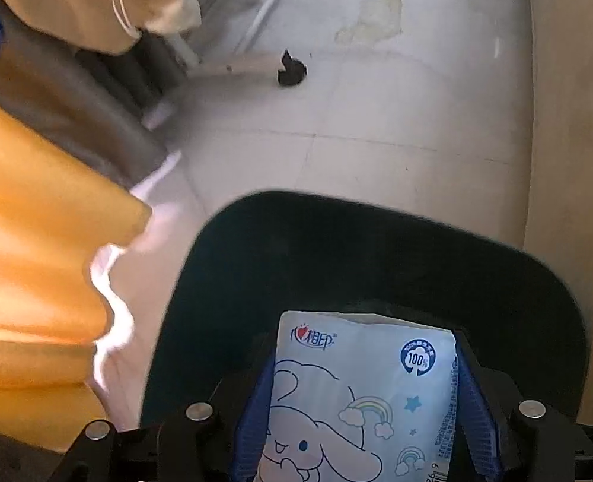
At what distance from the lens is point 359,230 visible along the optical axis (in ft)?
0.637

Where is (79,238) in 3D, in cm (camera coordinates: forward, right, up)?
(53.6, -37.1, 0.5)

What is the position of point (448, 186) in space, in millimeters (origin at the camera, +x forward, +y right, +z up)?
(448, 199, 74)

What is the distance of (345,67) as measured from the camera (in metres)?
0.568

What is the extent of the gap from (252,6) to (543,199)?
74.3cm

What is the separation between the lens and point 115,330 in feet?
1.985

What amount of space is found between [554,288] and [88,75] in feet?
1.918

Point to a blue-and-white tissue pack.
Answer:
(354, 433)

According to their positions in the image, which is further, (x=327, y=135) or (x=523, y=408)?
(x=327, y=135)

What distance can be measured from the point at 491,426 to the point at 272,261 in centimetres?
19.1

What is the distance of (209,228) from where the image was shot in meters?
0.208

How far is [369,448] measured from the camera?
8.5 centimetres

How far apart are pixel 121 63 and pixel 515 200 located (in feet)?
2.217

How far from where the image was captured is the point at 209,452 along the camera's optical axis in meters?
0.069

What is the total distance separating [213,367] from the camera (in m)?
0.241

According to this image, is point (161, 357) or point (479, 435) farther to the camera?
point (161, 357)

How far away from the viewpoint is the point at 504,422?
0.065 metres

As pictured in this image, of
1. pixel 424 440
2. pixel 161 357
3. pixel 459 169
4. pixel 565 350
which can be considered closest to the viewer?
pixel 424 440
